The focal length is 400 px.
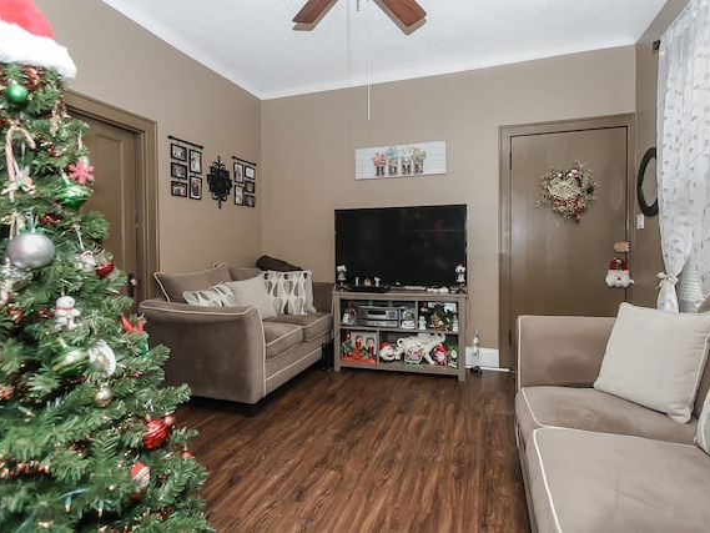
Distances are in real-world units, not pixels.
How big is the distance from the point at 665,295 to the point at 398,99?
270 centimetres

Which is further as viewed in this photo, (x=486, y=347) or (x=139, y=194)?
(x=486, y=347)

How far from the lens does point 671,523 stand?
0.89 m

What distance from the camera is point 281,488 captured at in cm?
181

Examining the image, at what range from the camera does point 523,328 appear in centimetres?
196

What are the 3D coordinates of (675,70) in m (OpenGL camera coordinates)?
(1.92, 1.17, -2.40)

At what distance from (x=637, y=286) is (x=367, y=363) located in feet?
7.44

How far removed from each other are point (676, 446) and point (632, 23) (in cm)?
313

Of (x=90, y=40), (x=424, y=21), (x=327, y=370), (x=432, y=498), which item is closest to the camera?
(x=432, y=498)

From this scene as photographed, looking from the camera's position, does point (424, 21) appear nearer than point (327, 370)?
Yes

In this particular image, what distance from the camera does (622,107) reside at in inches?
129

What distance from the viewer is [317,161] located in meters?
4.14

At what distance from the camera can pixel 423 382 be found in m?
3.29

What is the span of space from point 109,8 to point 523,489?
3625 mm

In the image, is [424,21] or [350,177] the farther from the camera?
[350,177]

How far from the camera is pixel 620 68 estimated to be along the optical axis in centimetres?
326

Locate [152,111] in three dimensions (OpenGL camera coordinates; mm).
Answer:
(-1496, 1145, -2961)

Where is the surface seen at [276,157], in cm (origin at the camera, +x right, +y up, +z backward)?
(-84, 117, -430)

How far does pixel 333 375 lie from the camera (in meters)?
3.48

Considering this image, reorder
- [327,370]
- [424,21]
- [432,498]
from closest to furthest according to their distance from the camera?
[432,498]
[424,21]
[327,370]

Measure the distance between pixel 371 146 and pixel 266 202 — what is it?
50.6 inches

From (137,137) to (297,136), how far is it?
1.68 metres

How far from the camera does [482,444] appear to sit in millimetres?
2206
